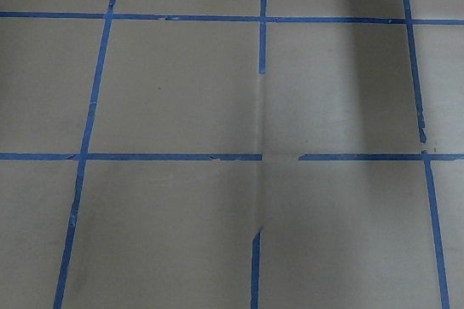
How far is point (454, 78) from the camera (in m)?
0.937
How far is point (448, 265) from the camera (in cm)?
78.9
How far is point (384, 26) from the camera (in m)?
0.979
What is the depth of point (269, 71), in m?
0.919
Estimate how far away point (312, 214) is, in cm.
81.7
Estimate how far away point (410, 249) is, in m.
0.797
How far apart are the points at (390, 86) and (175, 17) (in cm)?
36.3
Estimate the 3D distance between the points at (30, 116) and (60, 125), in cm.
4.9
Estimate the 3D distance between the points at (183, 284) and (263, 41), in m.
0.382
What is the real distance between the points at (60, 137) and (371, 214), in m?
0.457
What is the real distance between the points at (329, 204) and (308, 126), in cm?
12.1
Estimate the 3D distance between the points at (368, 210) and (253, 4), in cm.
38.5
